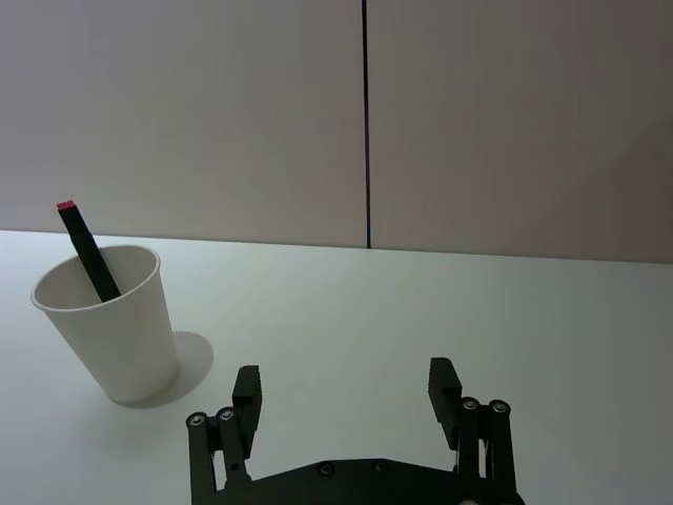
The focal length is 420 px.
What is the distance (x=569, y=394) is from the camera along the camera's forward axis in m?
0.341

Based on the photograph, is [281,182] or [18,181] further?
[18,181]

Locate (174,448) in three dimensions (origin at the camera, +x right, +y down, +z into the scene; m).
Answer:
(-0.123, 0.151, 0.316)

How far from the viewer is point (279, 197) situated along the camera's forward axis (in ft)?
1.719

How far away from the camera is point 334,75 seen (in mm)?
428

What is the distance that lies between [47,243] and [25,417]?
0.326 metres

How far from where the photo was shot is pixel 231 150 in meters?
0.501

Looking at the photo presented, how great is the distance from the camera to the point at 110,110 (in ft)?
1.640

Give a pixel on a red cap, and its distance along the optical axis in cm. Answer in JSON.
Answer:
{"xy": [66, 205], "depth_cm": 31.7}

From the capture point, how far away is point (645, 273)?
18.08 inches

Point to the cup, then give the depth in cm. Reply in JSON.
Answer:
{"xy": [110, 337], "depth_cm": 29.7}

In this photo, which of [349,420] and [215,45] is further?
[215,45]

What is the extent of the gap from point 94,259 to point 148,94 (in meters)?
0.242

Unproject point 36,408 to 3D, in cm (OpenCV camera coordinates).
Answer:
(-25.6, 13.4, 35.3)

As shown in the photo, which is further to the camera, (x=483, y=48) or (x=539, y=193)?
(x=539, y=193)

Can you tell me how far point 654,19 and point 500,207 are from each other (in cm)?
20.7

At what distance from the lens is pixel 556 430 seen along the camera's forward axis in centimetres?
31.5

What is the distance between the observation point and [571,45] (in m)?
0.367

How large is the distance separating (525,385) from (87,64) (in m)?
0.568
